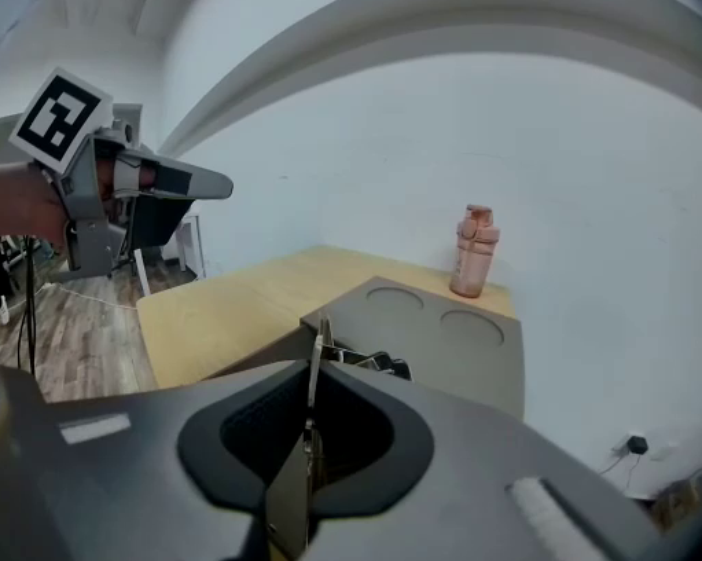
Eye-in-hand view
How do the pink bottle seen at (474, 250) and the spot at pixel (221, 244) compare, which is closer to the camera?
the pink bottle seen at (474, 250)
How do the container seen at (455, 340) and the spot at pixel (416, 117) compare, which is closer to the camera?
the container seen at (455, 340)
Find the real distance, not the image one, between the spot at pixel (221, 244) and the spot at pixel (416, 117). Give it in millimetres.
1416 mm
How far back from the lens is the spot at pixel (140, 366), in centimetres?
82.0 cm
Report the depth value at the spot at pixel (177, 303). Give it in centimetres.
30.5 cm
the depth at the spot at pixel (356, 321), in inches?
9.8 in
